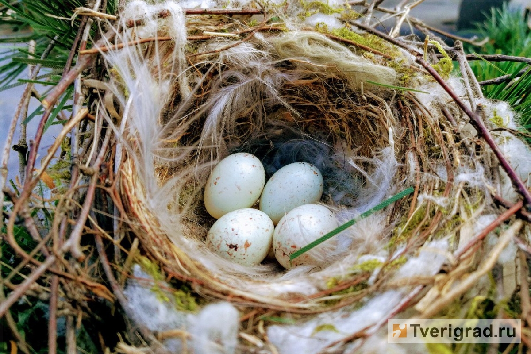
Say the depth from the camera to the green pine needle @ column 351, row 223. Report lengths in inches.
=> Depth: 4.5 inches.
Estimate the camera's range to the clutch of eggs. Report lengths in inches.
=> 5.4 inches or so.
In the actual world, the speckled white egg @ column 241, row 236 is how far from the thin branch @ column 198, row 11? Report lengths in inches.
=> Straight line: 2.2 inches.
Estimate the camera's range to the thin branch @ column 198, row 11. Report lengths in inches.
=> 4.9 inches, roughly.
